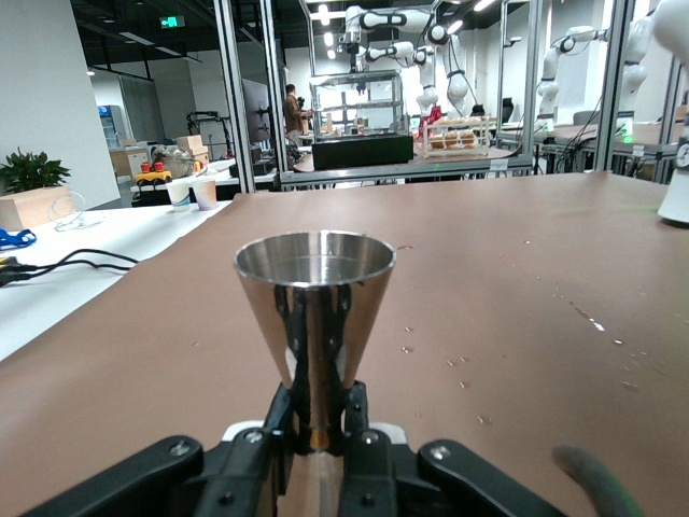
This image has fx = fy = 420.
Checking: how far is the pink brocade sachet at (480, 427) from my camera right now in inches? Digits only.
Not visible

How far away does the surface at (525, 362) sit from the point where this was shot in inches? Digits only.
15

Where in the image do you see any cup, and how far from the camera (in inches)?
(313, 312), 4 inches

